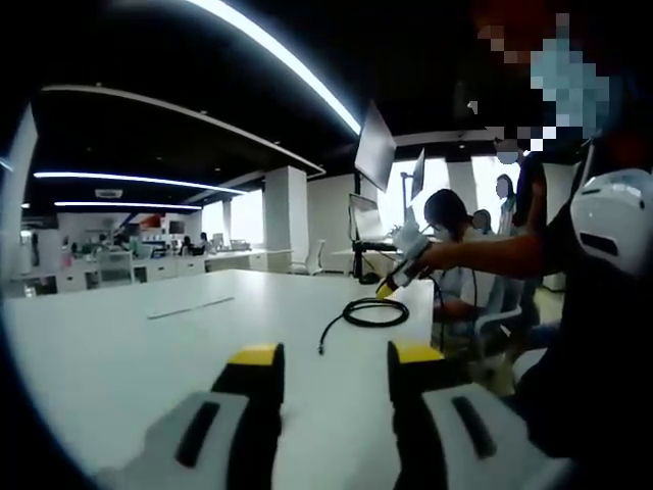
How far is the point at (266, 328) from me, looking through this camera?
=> 0.407m
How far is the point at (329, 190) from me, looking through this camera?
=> 5.673m
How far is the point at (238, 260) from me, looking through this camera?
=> 3.128m
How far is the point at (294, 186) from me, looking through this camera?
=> 4.717m
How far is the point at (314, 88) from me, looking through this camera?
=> 1.883m
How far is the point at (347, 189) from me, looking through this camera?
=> 5.463m
